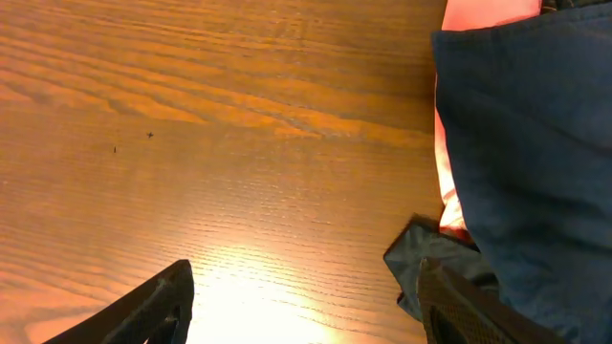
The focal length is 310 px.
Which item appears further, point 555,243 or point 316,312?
point 316,312

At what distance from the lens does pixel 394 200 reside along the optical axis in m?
0.276

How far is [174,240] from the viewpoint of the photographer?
11.31 inches

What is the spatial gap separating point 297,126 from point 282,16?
106 millimetres

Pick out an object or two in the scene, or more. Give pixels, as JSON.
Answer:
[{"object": "coral garment", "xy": [478, 10]}]

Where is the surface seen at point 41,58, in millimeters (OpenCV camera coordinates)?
(-261, -112, 306)

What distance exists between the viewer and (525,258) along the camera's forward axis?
8.87 inches

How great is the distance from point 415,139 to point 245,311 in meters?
0.217

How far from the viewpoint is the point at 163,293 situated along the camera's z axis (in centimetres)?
7.7

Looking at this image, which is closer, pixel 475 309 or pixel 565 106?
pixel 475 309

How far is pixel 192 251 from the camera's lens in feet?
0.937

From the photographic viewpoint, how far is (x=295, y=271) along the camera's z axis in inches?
10.95

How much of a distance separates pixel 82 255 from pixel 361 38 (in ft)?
1.093

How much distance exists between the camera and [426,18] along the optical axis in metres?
0.283

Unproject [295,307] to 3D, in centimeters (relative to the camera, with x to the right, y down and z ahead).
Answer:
(-0.6, 12.2, 27.6)

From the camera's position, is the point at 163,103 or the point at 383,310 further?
the point at 163,103

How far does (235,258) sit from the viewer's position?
28.2 centimetres

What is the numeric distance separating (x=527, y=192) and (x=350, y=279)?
0.157m
